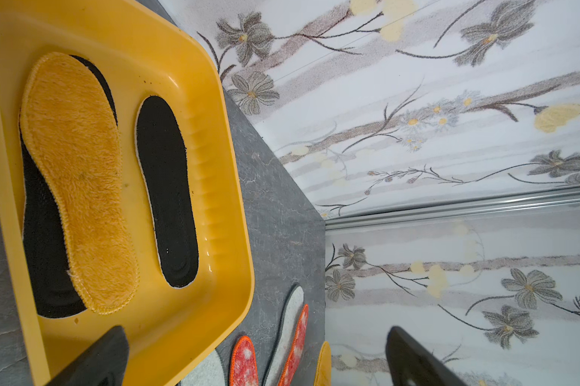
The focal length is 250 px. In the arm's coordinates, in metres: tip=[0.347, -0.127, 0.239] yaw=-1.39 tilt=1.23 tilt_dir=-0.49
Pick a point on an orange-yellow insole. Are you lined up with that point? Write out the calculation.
Orange-yellow insole: at (69, 128)
Spot straight below the gripper: (18, 319)
Error right in the image ≈ -0.013 m, ignoring height (the point only appears right of the landing spot because of the viewpoint)
Error up in the image ≈ 0.150 m
Image right, in the arm's axes = (cos(yaw), sin(yaw)) = (cos(-1.39), sin(-1.39)) = (0.180, -0.984)
Image up, in the arm's axes = (-sin(yaw), cos(yaw)) = (0.984, 0.180)
Move = error right × image right + error up × image up = -0.013 × (0.180, -0.984) + 0.150 × (0.984, 0.180) = (0.145, 0.040) m
Target = tip + move = (0.347, -0.127) + (0.145, 0.040) = (0.492, -0.087) m
Length of the move = √(0.145² + 0.040²) = 0.150 m
Lined up (within 0.02 m)? 0.150 ≥ 0.02, so no
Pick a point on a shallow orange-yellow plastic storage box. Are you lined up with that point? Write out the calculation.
Shallow orange-yellow plastic storage box: at (32, 16)
Spot straight below the gripper: (18, 319)
Error right in the image ≈ -0.060 m, ignoring height (the point only appears right of the landing spot because of the viewpoint)
Error up in the image ≈ 0.233 m
Image right, in the arm's axes = (cos(yaw), sin(yaw)) = (cos(-1.39), sin(-1.39)) = (0.180, -0.984)
Image up, in the arm's axes = (-sin(yaw), cos(yaw)) = (0.984, 0.180)
Move = error right × image right + error up × image up = -0.060 × (0.180, -0.984) + 0.233 × (0.984, 0.180) = (0.218, 0.101) m
Target = tip + move = (0.347, -0.127) + (0.218, 0.101) = (0.565, -0.026) m
Length of the move = √(0.218² + 0.101²) = 0.240 m
Lined up (within 0.02 m)? 0.240 ≥ 0.02, so no
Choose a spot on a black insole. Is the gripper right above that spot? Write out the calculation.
Black insole: at (159, 141)
Spot straight below the gripper: (18, 319)
Error right in the image ≈ 0.083 m
Error up in the image ≈ 0.192 m
Image right, in the arm's axes = (cos(yaw), sin(yaw)) = (cos(-1.39), sin(-1.39)) = (0.180, -0.984)
Image up, in the arm's axes = (-sin(yaw), cos(yaw)) = (0.984, 0.180)
Move = error right × image right + error up × image up = 0.083 × (0.180, -0.984) + 0.192 × (0.984, 0.180) = (0.204, -0.047) m
Target = tip + move = (0.347, -0.127) + (0.204, -0.047) = (0.551, -0.174) m
Length of the move = √(0.204² + (-0.047)²) = 0.209 m
Lined up (within 0.02 m)? 0.209 ≥ 0.02, so no
